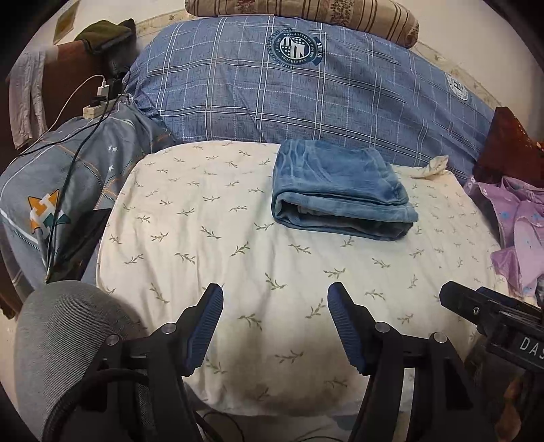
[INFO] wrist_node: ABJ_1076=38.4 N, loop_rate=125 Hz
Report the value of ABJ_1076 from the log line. The value of ABJ_1076 is 38.4 N.
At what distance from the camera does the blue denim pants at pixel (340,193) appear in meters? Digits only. 0.292
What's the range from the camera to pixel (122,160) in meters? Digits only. 0.402
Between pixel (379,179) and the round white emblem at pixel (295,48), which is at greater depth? round white emblem at pixel (295,48)
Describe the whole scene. A pale surface covered in cloth with a small leafy print has a folded piece of blue fabric lying on it. Blue checked fabric with a round emblem runs along the back, with more fabric items and cables on the left and purple cloth on the right. Black gripper parts reach in from the bottom and right edges.
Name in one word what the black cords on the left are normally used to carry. Electricity
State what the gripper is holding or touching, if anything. Nothing visible
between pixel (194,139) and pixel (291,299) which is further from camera pixel (194,139)
